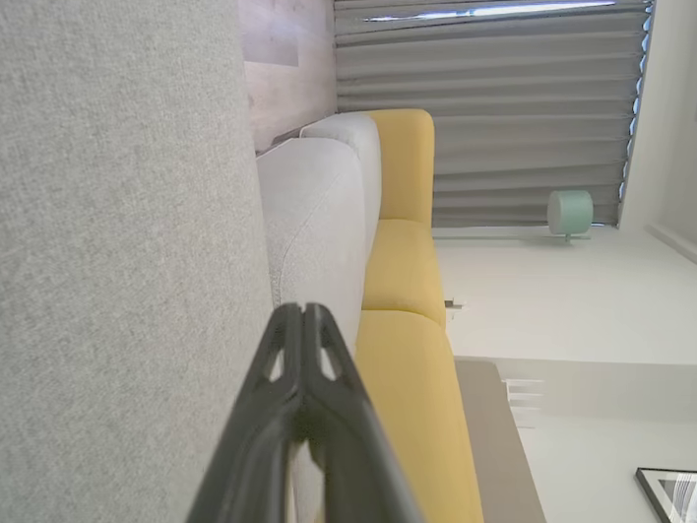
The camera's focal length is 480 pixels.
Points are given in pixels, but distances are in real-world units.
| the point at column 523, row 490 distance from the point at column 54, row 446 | 4.9 ft |
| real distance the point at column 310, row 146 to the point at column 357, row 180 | 0.6 ft |
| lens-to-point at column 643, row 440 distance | 6.4 ft |
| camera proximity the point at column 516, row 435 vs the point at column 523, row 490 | The point at column 523, row 490 |
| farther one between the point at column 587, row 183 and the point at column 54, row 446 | The point at column 587, row 183 |
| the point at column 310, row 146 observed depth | 4.5 ft |
